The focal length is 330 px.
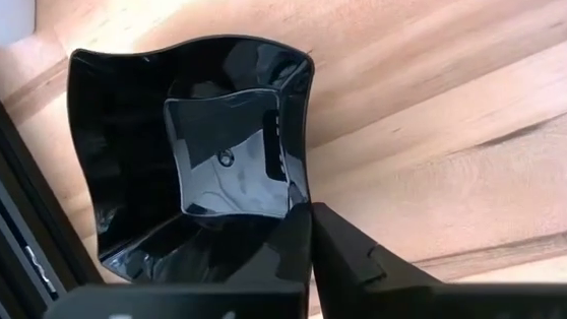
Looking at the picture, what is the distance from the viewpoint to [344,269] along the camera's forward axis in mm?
67

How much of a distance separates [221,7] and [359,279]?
107 millimetres

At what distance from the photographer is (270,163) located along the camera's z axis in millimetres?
126

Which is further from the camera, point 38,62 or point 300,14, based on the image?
point 38,62

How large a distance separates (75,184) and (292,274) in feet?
0.48

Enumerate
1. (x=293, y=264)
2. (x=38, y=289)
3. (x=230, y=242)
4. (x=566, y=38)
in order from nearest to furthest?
(x=293, y=264) → (x=566, y=38) → (x=230, y=242) → (x=38, y=289)

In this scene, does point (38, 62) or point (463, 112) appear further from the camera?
point (38, 62)

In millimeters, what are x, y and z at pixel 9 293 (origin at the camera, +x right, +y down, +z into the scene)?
(-153, 74, 180)

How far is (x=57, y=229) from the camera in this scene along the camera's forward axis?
0.547ft

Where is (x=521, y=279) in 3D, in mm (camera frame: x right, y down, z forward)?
(82, 42, 112)

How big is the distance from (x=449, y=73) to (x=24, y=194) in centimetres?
19.6

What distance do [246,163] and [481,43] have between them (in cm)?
8.9

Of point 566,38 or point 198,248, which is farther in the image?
point 198,248

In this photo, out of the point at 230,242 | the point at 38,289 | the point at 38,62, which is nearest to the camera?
the point at 230,242

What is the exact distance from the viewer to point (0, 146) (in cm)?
16.0

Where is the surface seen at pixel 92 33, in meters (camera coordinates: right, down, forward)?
(-0.082, -0.055, 0.141)

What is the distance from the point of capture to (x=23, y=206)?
160mm

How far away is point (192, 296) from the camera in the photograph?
0.03 meters

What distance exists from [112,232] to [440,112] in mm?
133

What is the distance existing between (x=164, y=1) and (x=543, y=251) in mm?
164

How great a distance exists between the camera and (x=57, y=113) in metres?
0.15

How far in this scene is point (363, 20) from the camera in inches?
4.34

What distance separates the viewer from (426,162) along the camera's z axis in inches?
4.52
